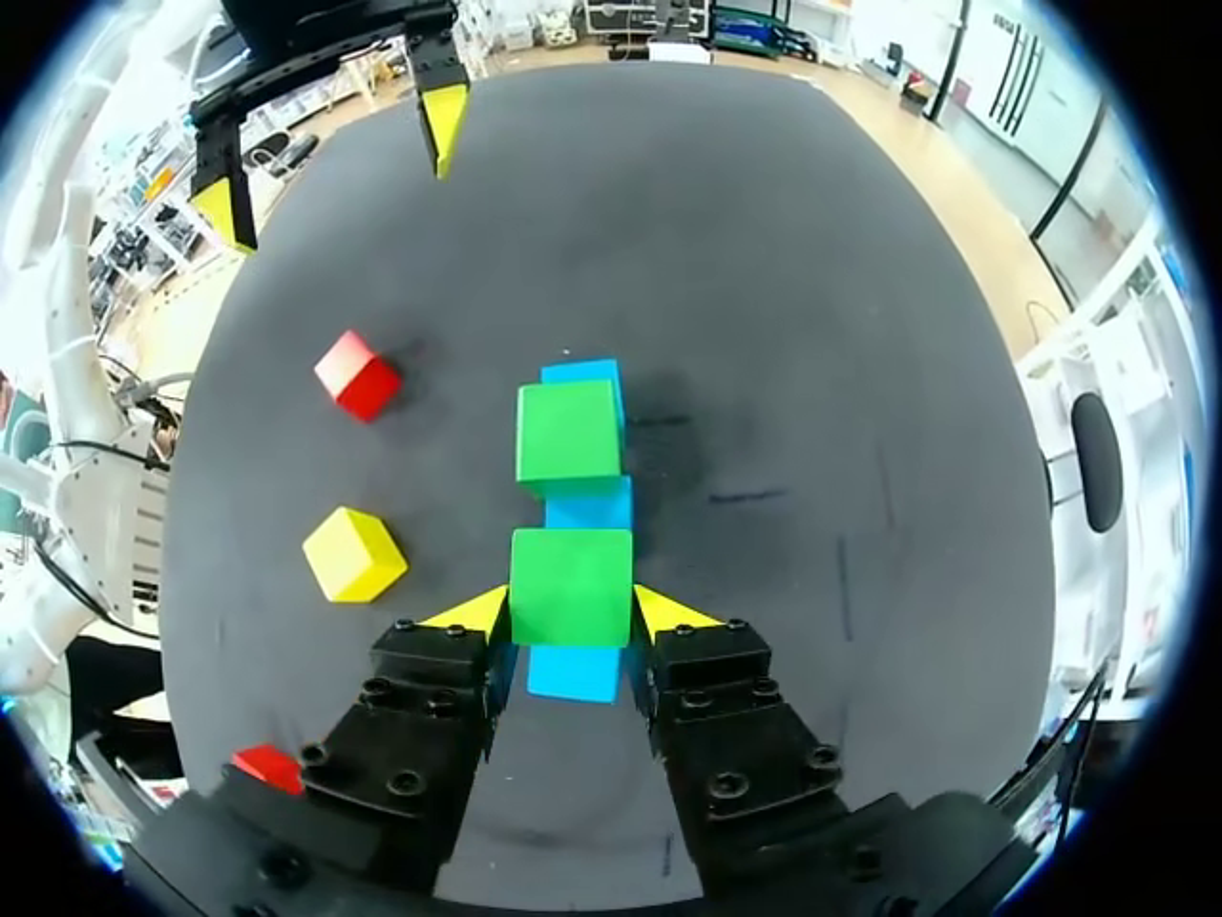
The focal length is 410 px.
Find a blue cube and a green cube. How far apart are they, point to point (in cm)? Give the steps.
Blue cube: pixel (566, 673), depth ~ 11.9 cm
Green cube: pixel (569, 574), depth ~ 8.5 cm
Gap across the image ~ 4.8 cm
Depth gap = 11.9 - 8.5 = 3.4 cm
Distance = sqrt(gap across the image**2 + depth gap**2) = sqrt(4.8**2 + 3.4**2) = 5.9 cm
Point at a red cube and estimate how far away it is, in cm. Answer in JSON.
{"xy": [354, 373], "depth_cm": 16.8}
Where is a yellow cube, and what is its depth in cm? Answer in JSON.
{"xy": [354, 554], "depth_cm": 13.8}
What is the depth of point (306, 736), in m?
0.136
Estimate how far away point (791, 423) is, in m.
0.170
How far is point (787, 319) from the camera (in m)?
0.188
